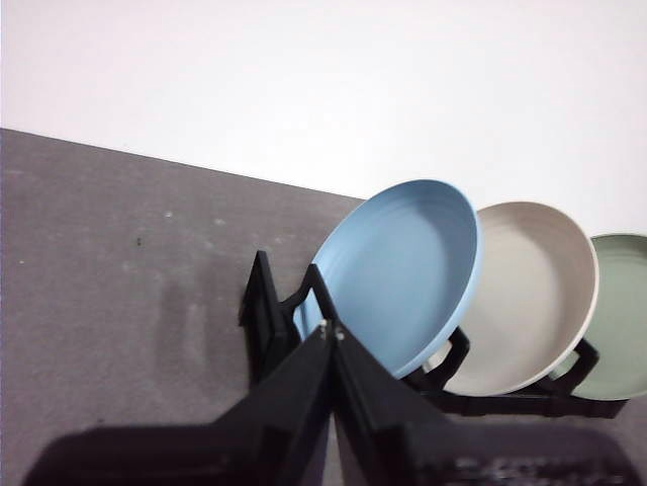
Let me know the depth of the spot at pixel (584,424).
471 mm
How far does the blue plate at (404,271) lie from the point of view of this shot?
407 mm
Estimate how far from the lens the spot at pixel (560,134) is.
905 mm
